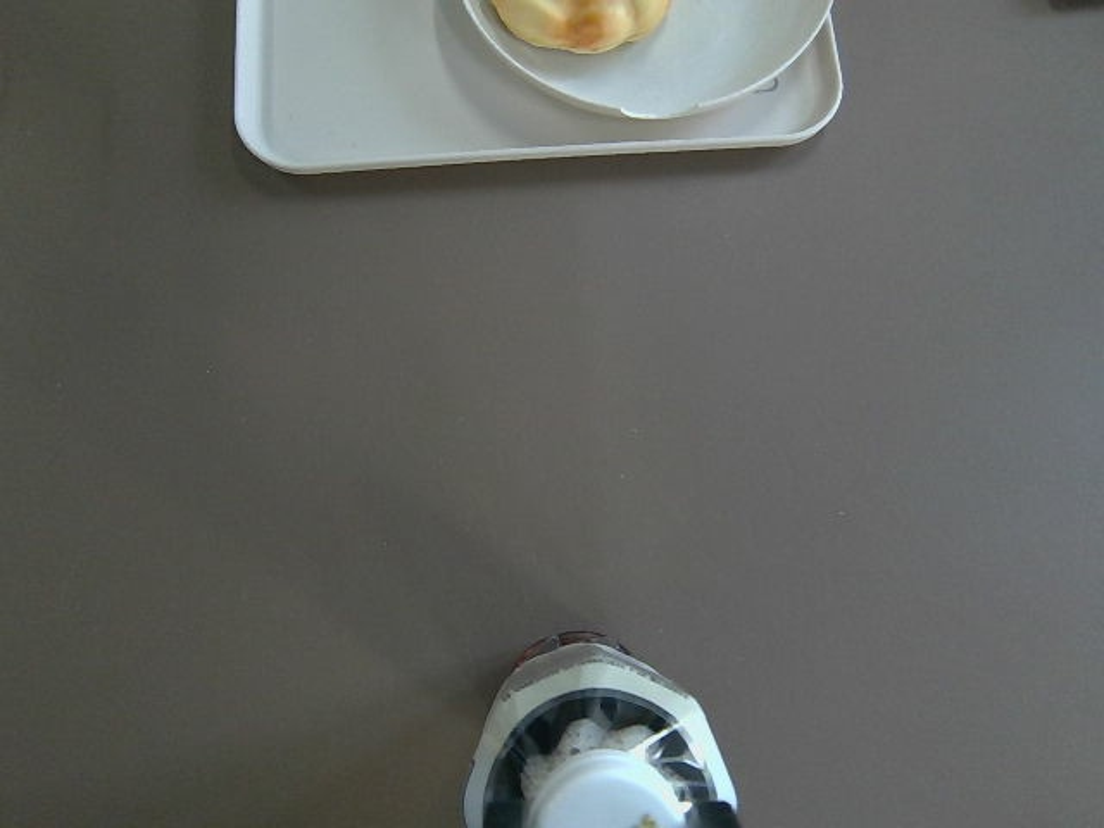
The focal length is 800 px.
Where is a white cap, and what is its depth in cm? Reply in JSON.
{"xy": [604, 797], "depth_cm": 17.1}
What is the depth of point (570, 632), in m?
0.353
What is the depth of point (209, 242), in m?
0.393
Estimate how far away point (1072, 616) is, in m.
0.357
